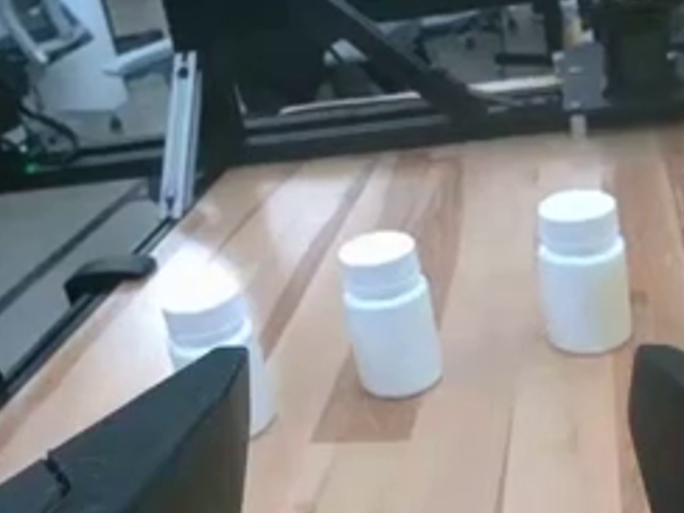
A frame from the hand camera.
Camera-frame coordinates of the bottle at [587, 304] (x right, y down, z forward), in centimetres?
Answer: [10.6, 3.7, 42.1]
